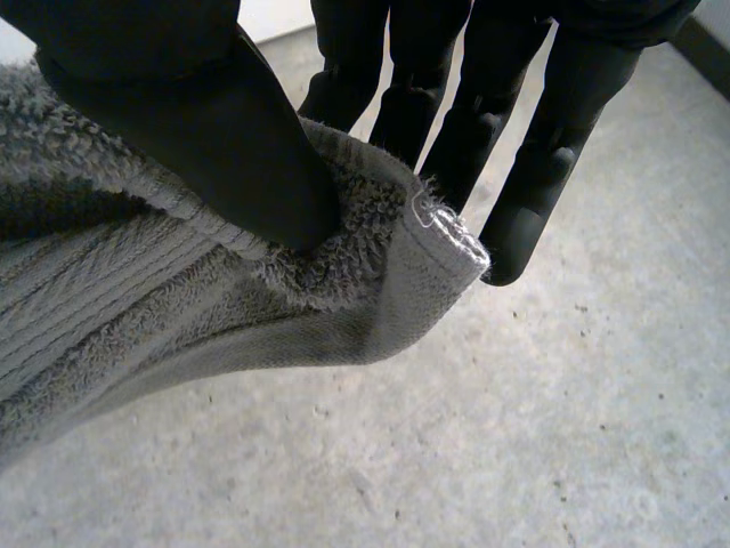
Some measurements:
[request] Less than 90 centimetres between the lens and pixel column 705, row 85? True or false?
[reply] False
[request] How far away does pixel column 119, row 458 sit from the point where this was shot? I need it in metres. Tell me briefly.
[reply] The range from the camera to pixel column 119, row 458 is 0.664 metres.
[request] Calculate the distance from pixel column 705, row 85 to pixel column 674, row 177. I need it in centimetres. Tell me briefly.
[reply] Going straight from pixel column 705, row 85 to pixel column 674, row 177 covers 32.1 centimetres.
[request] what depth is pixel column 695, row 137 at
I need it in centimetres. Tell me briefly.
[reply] The z-distance from the camera to pixel column 695, row 137 is 103.9 centimetres.
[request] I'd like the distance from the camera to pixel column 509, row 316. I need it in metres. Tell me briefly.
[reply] From the viewpoint of this photo, pixel column 509, row 316 is 0.818 metres away.
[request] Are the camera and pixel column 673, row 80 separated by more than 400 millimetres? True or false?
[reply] True
